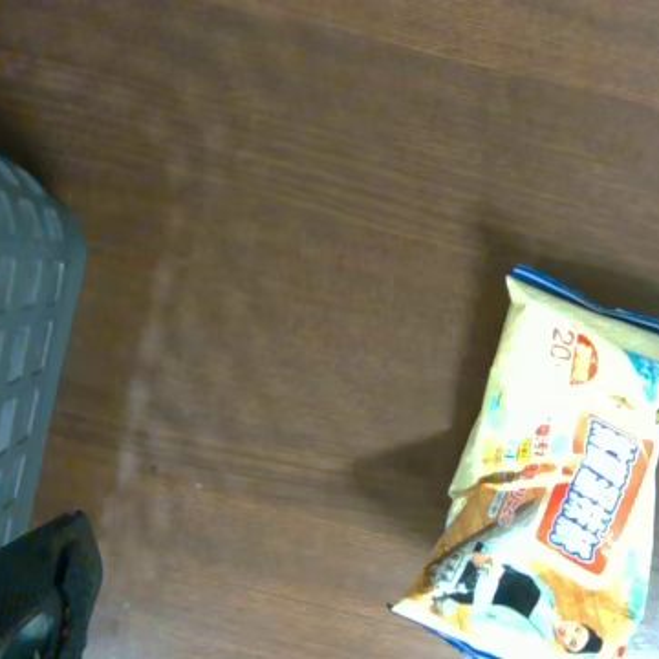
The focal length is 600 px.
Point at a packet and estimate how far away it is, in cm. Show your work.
Location: (529, 588)
Endpoints: (466, 450), (652, 516)
Span in pixels = √((652 − 466)² + (516 − 450)²) = 197 px
Physical span ≈ 10.6 cm
Depth = focal length × physical span / span in pixels = 600 × 10.6 / 197 = 32.3 cm
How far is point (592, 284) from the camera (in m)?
0.351
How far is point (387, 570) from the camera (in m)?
0.365
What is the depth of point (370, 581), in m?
0.365
